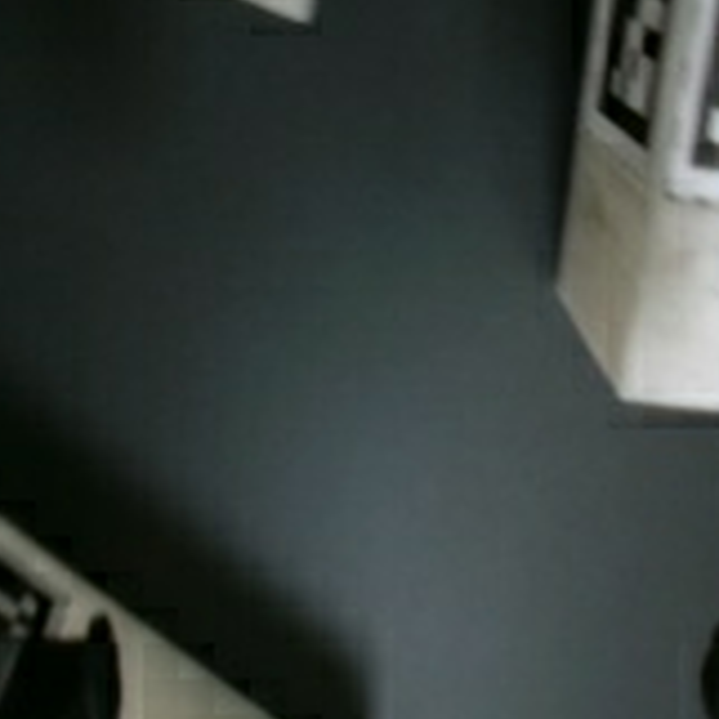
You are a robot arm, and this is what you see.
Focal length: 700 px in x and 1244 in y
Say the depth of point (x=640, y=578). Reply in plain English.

Looks like 15.3 centimetres.

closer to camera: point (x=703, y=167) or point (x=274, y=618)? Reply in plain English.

Point (x=703, y=167).

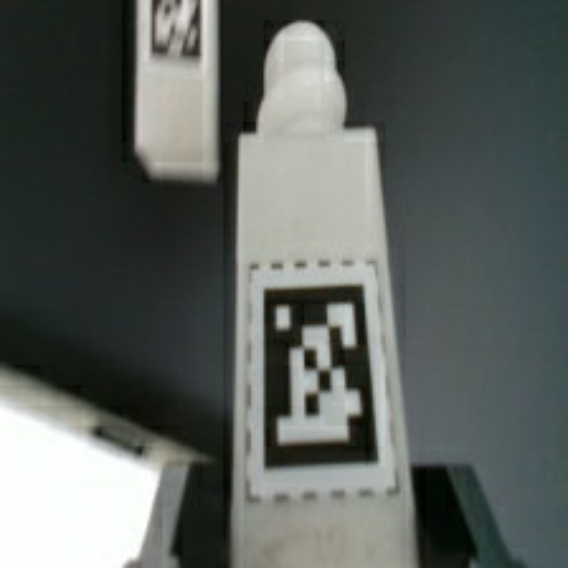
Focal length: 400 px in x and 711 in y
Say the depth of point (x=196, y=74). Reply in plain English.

Looks like 16.1 centimetres.

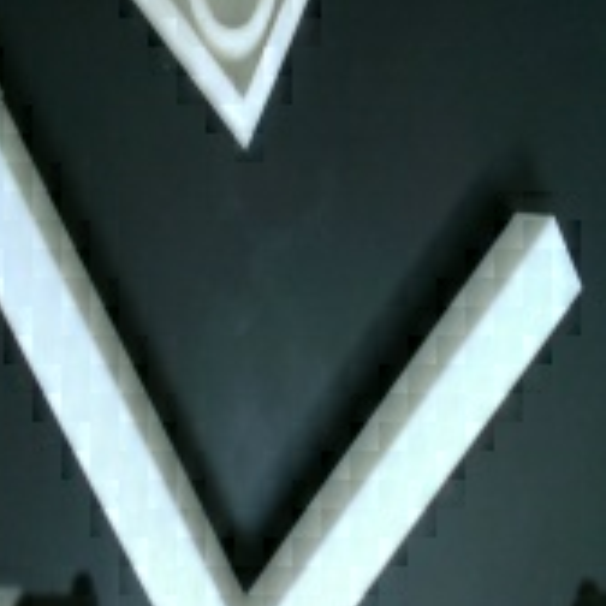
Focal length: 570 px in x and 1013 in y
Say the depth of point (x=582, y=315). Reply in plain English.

Looks like 25.6 centimetres.

